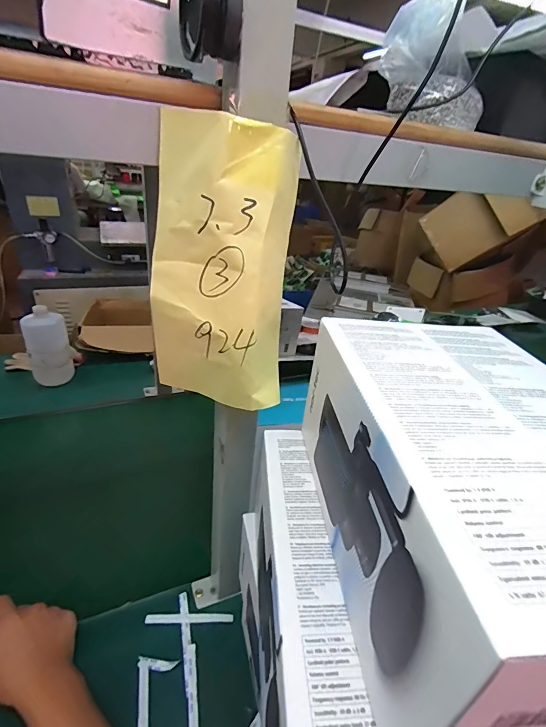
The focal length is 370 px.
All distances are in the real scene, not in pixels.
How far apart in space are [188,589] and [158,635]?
67 millimetres

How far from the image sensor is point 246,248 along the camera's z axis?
0.947ft

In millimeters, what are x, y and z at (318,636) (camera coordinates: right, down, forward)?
(24, 148, 201)

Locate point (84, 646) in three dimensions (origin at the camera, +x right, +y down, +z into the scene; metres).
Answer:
(-0.236, 0.355, 0.466)

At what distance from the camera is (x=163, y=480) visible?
884 millimetres

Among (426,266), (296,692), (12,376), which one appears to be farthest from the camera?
(426,266)

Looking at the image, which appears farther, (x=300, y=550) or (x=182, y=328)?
(x=182, y=328)

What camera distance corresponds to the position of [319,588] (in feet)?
0.734

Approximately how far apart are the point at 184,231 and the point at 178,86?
4.05 inches

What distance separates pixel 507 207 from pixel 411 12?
1.954 metres

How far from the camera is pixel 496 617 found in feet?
0.346

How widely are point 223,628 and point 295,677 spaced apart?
0.391 metres

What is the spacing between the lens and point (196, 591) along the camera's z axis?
0.546 metres

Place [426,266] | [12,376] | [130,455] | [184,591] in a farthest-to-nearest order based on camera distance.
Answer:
[426,266], [12,376], [130,455], [184,591]

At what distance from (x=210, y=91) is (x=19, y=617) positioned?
1.929 feet

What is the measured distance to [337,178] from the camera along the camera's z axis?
0.344 m

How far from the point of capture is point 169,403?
3.156 feet

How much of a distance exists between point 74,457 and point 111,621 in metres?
0.407

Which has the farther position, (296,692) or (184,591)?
(184,591)

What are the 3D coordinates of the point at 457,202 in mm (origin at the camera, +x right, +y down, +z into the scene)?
(1052, -920, 2120)

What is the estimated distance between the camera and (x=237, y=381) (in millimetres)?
331

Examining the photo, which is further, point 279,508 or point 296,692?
point 279,508

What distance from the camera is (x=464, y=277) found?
2.241m
